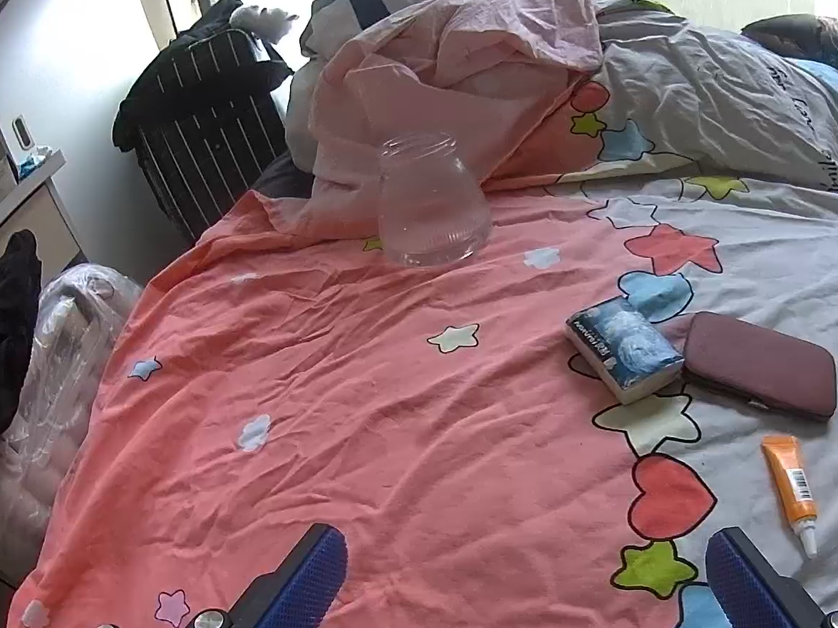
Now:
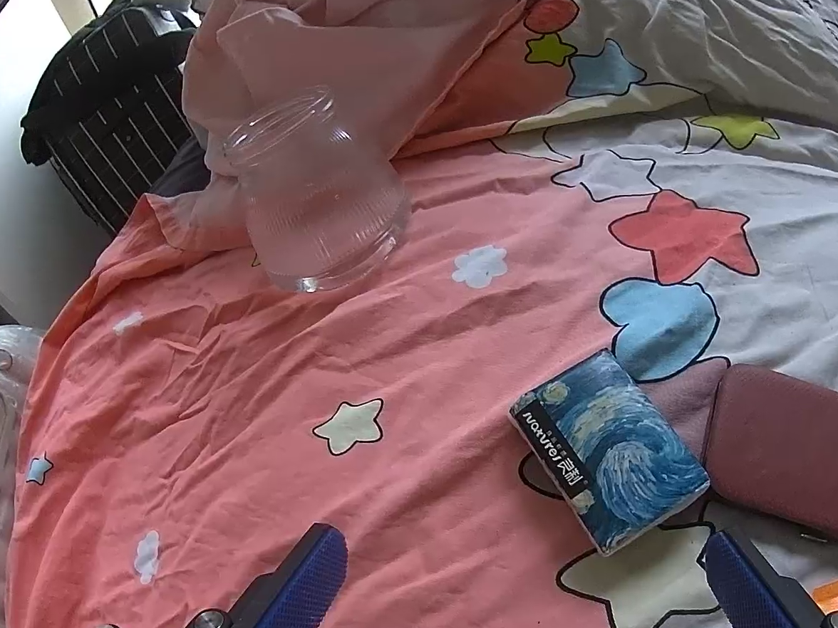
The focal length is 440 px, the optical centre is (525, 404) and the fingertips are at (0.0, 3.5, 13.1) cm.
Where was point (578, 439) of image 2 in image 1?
[607, 333]
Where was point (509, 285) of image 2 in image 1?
[561, 268]
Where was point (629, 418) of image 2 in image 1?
[636, 325]
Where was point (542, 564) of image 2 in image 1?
[583, 412]
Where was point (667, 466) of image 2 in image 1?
[659, 348]
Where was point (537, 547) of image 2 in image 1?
[580, 403]
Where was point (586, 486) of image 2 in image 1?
[612, 355]
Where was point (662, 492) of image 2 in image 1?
[656, 360]
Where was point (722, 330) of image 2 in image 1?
[695, 299]
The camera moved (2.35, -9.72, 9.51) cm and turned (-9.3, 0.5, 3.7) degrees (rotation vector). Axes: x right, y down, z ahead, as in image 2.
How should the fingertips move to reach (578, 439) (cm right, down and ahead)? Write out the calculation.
Same point in image 1: (607, 333)
Lens distortion: small
Without the rotation = (607, 333) rotated by (9.3, -0.5, -3.7) degrees = (599, 252)
Disparity in y = 252 − 439 = -187 px
Pixels from centre = 252 − 404 = -152 px
Depth = (focal length × move down − pixels from centre × move ahead) / disparity = (440 × (-9.72) − (-152) × 9.51) / (-187) = (-4276.8 − (-1445.52)) / (-187) = -2831.28 / (-187) = 15.1 cm
Right of the camera = (x − centre x) × depth / focal length = (578 − 525) × 15.1 / 440 = 1.8 cm
Down from the camera = (y − centre y) × depth / focal length = (439 − 404) × 15.1 / 440 = 1.2 cm
Offset = (right, down, depth) − fingertips = (1.8, 1.2, 15.1) − (0.0, 3.5, 13.1) = (1.8, -2.3, 2.0) cm
Would the fingertips close on that exact spot? no
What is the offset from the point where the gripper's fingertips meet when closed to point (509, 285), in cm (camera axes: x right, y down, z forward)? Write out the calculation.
Same point in image 1: (561, 268)
Lens distortion: small
Without the rotation = (561, 268) rotated by (9.3, -0.5, -3.7) degrees = (548, 183)
Disparity in y = 183 − 285 = -102 px
Pixels from centre = 183 − 404 = -221 px
Depth = (focal length × move down − pixels from centre × move ahead) / disparity = (440 × (-9.72) − (-221) × 9.51) / (-102) = (-4276.8 − (-2101.71)) / (-102) = -2175.09 / (-102) = 21.3 cm
Right of the camera ≈ -0.8 cm
Down from the camera ≈ -6.0 cm
Offset = (right, down, depth) − fingertips = (-0.8, -6.0, 21.3) − (0.0, 3.5, 13.1) = (-0.8, -9.5, 8.2) cm
Would the fingertips close on that exact spot? no
